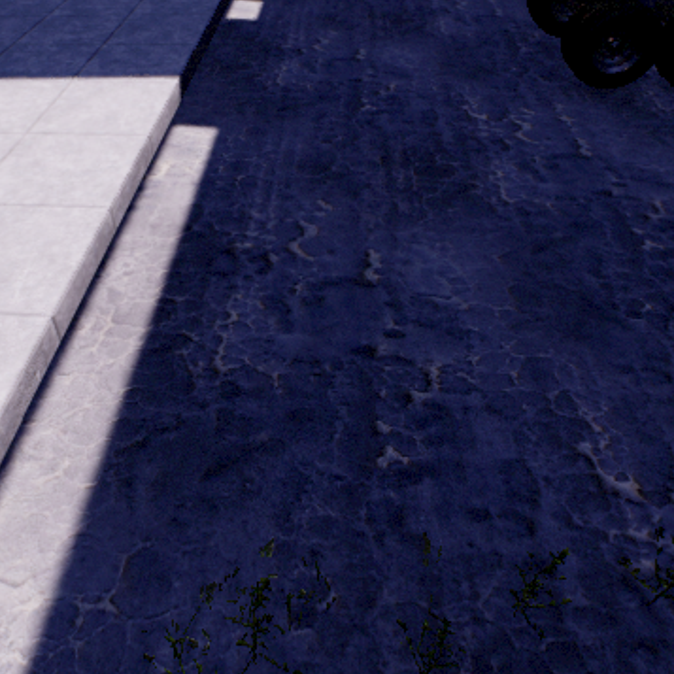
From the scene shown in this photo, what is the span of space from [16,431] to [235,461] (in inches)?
51.1

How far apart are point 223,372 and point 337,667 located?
1.89 metres

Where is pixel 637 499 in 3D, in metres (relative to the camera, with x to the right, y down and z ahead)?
(1.74, 0.92, 3.97)

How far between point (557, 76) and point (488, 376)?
20.0 ft

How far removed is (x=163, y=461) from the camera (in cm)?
371

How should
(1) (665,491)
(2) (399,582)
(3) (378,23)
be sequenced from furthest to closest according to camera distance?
(3) (378,23)
(1) (665,491)
(2) (399,582)

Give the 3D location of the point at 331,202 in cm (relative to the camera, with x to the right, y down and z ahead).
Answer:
(-8, -133, 583)

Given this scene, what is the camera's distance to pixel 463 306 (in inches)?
196

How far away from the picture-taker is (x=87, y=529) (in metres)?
3.37

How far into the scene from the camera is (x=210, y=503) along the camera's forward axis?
3572mm

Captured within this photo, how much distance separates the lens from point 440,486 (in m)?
3.85

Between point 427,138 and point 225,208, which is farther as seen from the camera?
point 427,138

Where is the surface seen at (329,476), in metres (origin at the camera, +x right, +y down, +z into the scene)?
(-0.07, 0.81, 3.79)

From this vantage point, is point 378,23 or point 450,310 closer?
point 450,310

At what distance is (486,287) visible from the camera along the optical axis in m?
5.18

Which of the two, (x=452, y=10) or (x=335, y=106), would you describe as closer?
(x=335, y=106)

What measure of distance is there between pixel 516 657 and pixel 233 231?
12.2 ft

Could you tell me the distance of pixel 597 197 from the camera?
6.36m

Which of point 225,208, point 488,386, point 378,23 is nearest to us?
point 488,386

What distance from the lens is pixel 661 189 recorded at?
659 cm

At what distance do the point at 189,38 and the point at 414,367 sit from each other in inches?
219

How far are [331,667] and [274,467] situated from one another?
1.08 metres

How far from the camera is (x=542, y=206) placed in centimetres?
614
